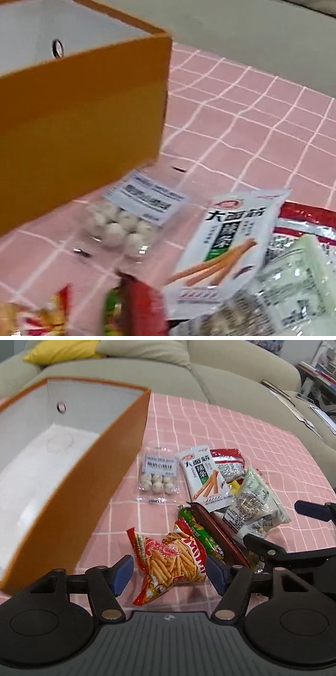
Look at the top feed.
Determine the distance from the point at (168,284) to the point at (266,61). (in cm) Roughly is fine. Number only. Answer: 43
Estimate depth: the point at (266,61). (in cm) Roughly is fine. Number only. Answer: 60
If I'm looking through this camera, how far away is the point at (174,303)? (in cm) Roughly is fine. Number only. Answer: 25
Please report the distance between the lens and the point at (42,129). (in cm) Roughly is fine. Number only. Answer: 32
